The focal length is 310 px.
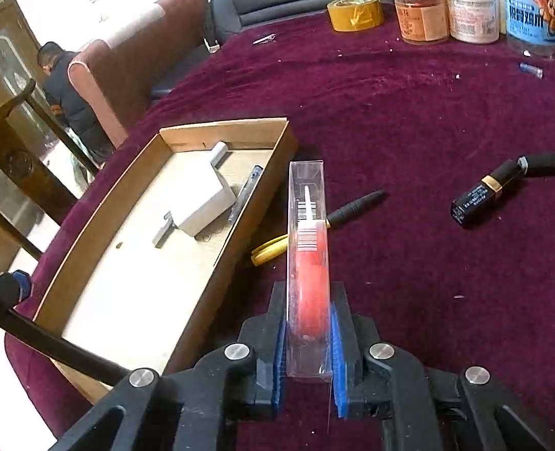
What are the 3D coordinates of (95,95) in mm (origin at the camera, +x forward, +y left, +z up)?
(1174, 849, 575)

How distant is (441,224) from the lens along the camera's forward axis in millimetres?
212

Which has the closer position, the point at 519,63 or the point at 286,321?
the point at 286,321

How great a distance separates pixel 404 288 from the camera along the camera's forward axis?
0.196 metres

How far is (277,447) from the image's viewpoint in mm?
160

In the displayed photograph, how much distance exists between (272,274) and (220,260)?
0.144 feet

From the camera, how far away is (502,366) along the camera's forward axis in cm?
13.8

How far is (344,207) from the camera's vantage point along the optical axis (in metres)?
0.244

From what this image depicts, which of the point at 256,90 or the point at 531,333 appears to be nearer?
the point at 531,333

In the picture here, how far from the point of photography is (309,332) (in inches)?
3.81

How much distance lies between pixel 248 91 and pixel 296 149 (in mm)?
195

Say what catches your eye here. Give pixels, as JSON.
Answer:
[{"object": "clear plastic case", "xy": [307, 232]}]

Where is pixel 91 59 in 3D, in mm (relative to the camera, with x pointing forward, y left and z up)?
(1051, 833, 701)

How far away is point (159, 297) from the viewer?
0.866 feet

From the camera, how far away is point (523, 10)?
0.799 ft

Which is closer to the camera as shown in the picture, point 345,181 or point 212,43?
point 345,181

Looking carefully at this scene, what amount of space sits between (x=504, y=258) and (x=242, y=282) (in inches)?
7.78

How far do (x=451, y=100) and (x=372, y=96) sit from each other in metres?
0.095
